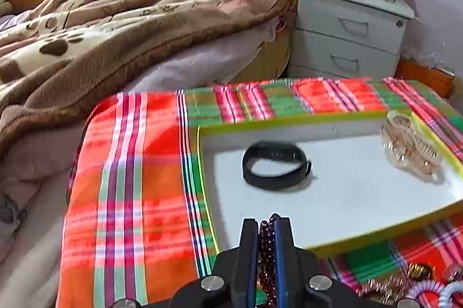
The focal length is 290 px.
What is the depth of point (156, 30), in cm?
52.8
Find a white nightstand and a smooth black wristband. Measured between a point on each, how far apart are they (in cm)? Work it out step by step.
White nightstand: pixel (347, 34), depth ≈ 88.5 cm
Smooth black wristband: pixel (277, 150), depth ≈ 29.0 cm
Offset across the image ≈ 48.4 cm
Depth offset = 88.5 - 29.0 = 59.5 cm
Distance = sqrt(offset across the image^2 + depth offset^2) = sqrt(48.4^2 + 59.5^2) = 76.7 cm
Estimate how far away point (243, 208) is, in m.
0.25
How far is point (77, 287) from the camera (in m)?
0.17
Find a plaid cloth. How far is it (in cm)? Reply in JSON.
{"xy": [138, 236], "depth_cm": 21.4}
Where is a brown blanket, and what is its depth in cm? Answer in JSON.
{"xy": [107, 25], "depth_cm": 68.3}
